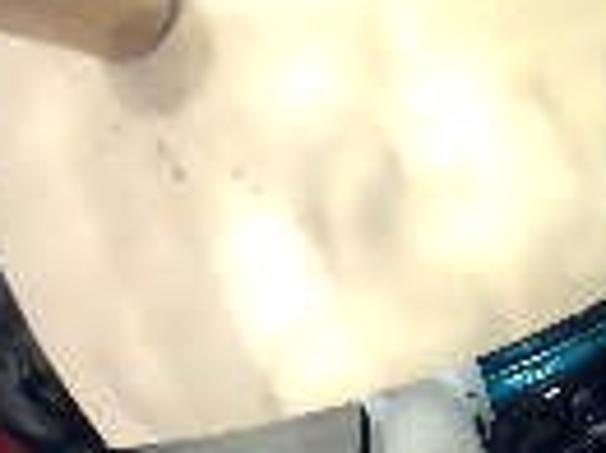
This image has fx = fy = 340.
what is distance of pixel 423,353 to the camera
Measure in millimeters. 304 millimeters
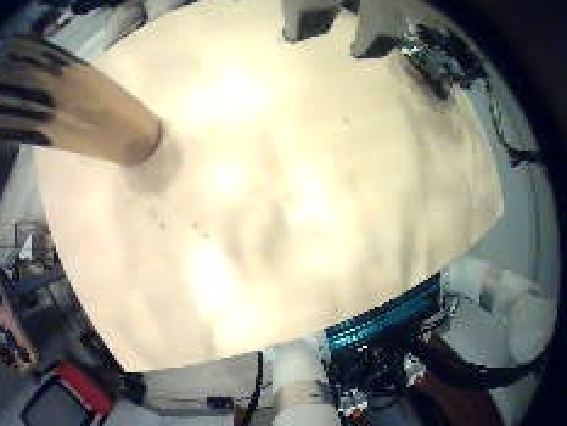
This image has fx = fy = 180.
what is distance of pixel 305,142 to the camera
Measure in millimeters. 283 millimeters
